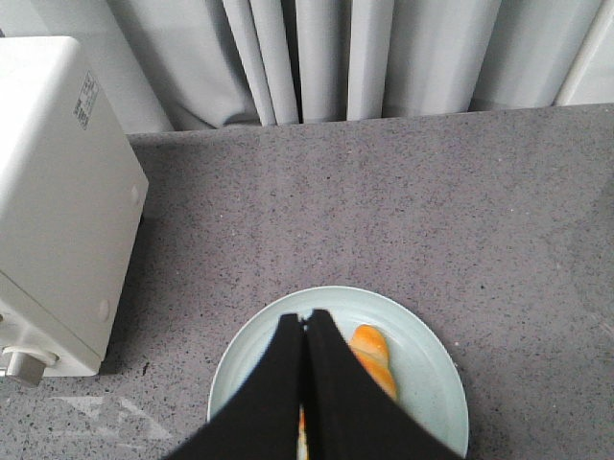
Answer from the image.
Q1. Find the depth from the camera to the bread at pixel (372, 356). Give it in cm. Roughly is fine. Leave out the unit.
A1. 38

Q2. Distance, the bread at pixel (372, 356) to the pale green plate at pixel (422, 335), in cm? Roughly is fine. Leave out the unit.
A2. 5

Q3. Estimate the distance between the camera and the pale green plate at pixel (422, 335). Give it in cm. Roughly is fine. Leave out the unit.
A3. 40

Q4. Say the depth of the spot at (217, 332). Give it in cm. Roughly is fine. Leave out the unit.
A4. 43

